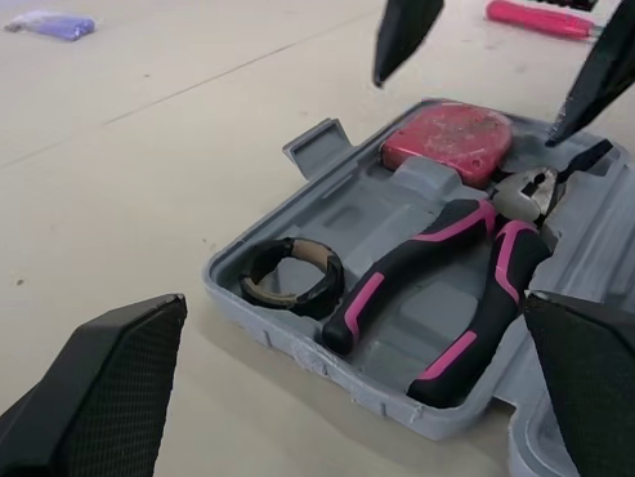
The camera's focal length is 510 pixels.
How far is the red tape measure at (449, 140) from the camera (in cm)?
27.6
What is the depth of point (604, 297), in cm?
18.9
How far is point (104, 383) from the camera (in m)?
0.067
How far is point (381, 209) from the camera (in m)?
0.246
